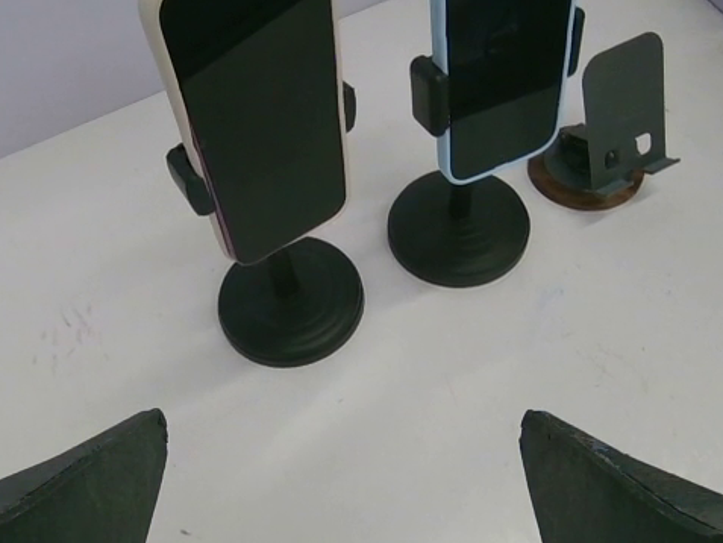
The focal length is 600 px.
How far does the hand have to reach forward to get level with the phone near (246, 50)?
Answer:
~14.9 cm.
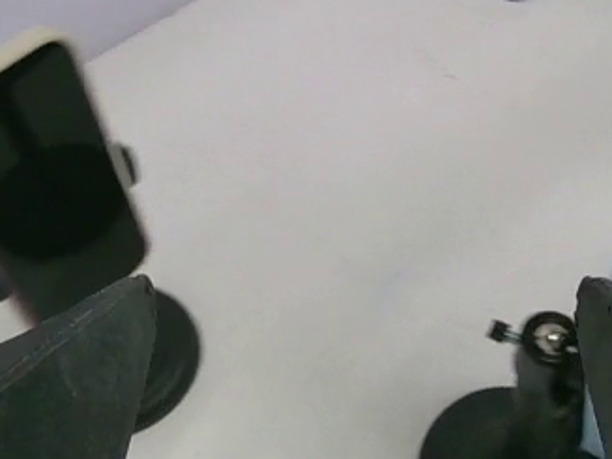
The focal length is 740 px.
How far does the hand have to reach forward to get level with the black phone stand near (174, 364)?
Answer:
~14.6 cm.
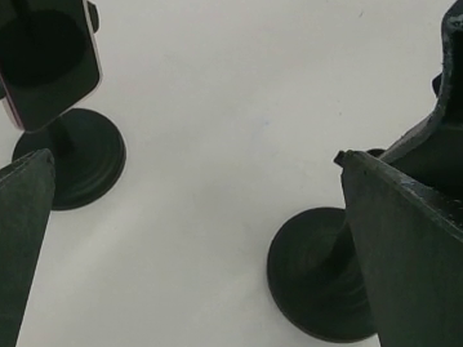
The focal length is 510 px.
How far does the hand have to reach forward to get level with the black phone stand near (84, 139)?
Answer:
~20.7 cm.
